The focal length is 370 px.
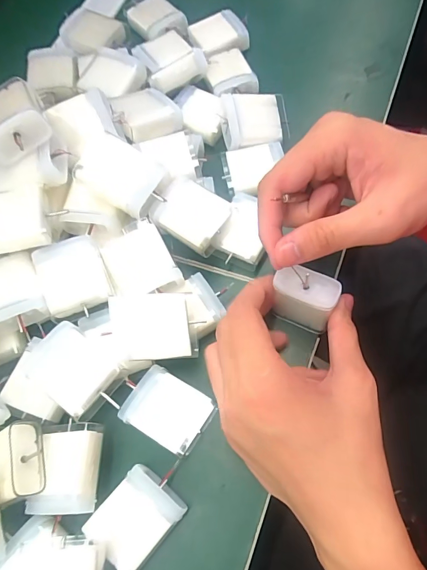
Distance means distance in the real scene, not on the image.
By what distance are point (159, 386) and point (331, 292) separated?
12.5 centimetres

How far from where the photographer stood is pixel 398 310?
0.400m

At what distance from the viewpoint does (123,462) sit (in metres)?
0.231

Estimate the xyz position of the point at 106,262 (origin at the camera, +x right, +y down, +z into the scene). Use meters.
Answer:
(-0.070, -0.012, 0.272)

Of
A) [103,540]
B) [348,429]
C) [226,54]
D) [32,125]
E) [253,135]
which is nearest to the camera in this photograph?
[348,429]

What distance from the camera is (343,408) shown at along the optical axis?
0.608 ft

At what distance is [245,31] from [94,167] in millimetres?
221

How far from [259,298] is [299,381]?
0.182ft

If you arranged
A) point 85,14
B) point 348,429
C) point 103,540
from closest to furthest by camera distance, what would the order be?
point 348,429 → point 103,540 → point 85,14

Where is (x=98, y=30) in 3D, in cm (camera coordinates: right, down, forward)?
(-10.4, -23.7, 41.6)

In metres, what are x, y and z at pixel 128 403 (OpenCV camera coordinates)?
(-0.053, 0.078, 0.241)

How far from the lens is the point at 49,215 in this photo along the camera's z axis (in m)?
0.281

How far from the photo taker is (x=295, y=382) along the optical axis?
18.5 cm

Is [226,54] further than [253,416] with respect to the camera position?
Yes

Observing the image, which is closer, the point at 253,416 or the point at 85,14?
the point at 253,416

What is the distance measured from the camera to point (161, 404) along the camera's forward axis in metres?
0.239

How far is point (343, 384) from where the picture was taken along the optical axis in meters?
0.197

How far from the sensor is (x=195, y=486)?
227 mm

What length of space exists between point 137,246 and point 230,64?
0.690ft

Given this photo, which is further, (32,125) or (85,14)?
(85,14)

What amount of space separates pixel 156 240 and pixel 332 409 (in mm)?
162

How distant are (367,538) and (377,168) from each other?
0.194 m

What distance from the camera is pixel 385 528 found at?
0.161 meters
